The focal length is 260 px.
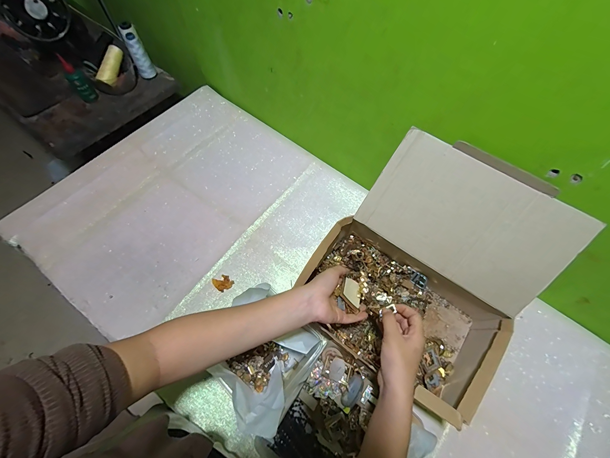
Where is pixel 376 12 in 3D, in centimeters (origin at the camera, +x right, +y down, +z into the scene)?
(10.2, -31.1, 37.7)

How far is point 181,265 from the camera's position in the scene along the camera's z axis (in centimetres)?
56.0

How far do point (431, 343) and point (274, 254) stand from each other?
360 millimetres

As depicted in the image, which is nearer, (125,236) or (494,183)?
(494,183)

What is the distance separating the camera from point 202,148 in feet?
2.276

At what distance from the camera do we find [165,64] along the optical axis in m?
0.796

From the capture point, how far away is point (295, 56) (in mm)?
520

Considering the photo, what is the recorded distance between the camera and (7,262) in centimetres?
129.4

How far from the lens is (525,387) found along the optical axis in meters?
0.484

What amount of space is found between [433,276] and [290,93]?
49.8 cm

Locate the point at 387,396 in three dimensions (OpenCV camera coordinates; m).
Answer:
(0.101, 0.205, 0.321)

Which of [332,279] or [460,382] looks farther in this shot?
[460,382]

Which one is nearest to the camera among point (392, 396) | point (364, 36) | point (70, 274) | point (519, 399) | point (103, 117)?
point (392, 396)

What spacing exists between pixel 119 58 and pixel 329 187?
0.680 meters

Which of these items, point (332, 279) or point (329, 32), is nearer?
point (332, 279)

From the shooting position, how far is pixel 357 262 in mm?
547

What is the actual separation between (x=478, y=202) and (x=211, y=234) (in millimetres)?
524

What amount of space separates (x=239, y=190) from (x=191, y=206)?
11.6cm

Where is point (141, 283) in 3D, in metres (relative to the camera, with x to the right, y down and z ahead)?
(-0.336, 0.112, 0.540)

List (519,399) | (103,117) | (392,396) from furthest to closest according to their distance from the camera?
(103,117)
(519,399)
(392,396)

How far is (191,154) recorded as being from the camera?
67.9cm

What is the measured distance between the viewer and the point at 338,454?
43.2 centimetres

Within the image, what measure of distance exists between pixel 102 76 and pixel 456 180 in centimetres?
90.1
